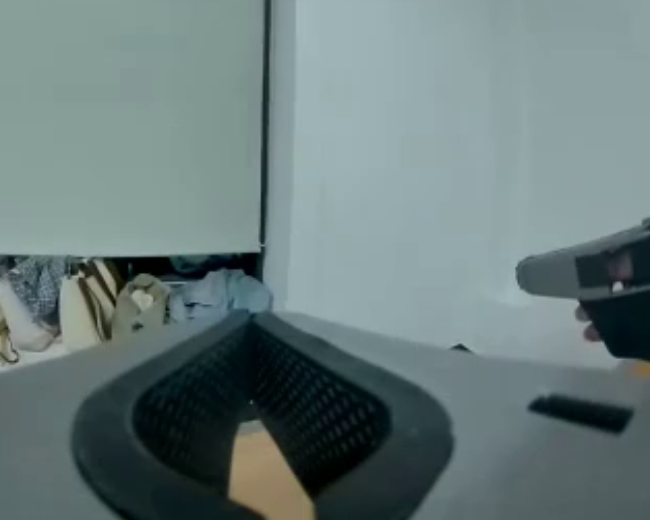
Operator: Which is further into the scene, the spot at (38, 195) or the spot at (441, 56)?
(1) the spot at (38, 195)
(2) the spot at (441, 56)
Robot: 2
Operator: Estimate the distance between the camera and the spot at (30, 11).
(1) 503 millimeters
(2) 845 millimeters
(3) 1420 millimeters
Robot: 1
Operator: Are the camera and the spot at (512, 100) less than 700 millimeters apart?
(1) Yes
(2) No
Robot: 2
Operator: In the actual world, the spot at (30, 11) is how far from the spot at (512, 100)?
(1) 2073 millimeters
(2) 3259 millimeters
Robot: 1
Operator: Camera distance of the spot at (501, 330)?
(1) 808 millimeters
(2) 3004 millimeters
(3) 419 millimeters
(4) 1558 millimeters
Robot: 4
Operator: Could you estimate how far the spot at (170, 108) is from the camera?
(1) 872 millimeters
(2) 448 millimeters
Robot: 1
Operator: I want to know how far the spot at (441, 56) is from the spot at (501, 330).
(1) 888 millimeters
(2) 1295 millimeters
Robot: 2
